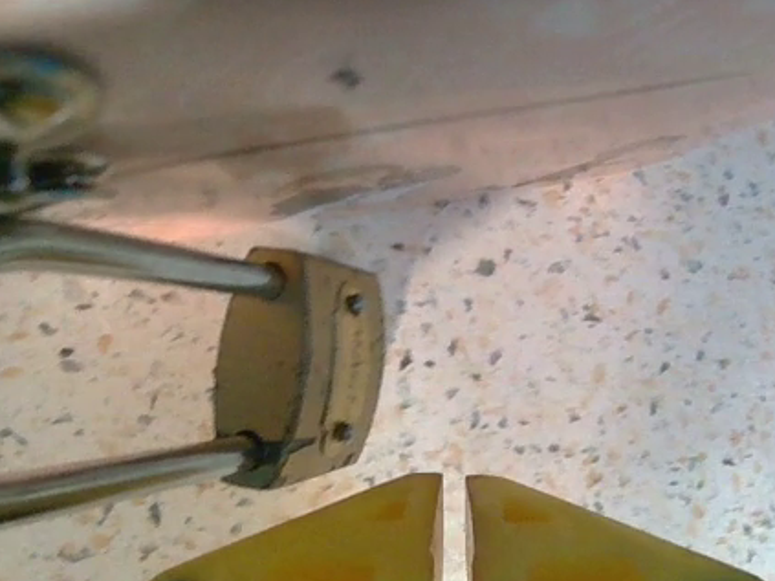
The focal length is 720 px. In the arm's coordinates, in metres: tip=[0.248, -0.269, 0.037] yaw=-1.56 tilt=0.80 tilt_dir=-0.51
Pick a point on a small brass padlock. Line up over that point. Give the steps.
Small brass padlock: pixel (297, 363)
Spot straight below the gripper: (382, 491)
Error right in the picture ~ -0.022 m
Error up in the picture ~ 0.019 m
Picture right, in the arm's axes = (cos(yaw), sin(yaw)) = (cos(-1.56), sin(-1.56)) = (0.011, -1.000)
Picture up, in the arm's axes = (-sin(yaw), cos(yaw)) = (1.000, 0.011)
Move = error right * picture right + error up * picture up = -0.022 * (0.011, -1.000) + 0.019 * (1.000, 0.011) = (0.019, 0.022) m
Goal = tip + move = (0.248, -0.269) + (0.019, 0.022) = (0.267, -0.247) m
Distance to move = sqrt(0.019**2 + 0.022**2) = 0.029 m
Lined up before the move (within 0.02 m)? 0.029 >= 0.02, so no
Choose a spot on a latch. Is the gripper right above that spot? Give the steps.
Latch: pixel (13, 107)
Spot straight below the gripper: (382, 491)
Error right in the picture ~ -0.049 m
Error up in the picture ~ 0.030 m
Picture right, in the arm's axes = (cos(yaw), sin(yaw)) = (cos(-1.56), sin(-1.56)) = (0.011, -1.000)
Picture up, in the arm's axes = (-sin(yaw), cos(yaw)) = (1.000, 0.011)
Move = error right * picture right + error up * picture up = -0.049 * (0.011, -1.000) + 0.030 * (1.000, 0.011) = (0.029, 0.049) m
Goal = tip + move = (0.248, -0.269) + (0.029, 0.049) = (0.277, -0.220) m
Distance to move = sqrt(0.029**2 + 0.049**2) = 0.057 m
Lined up (within 0.02 m)? 0.057 >= 0.02, so no
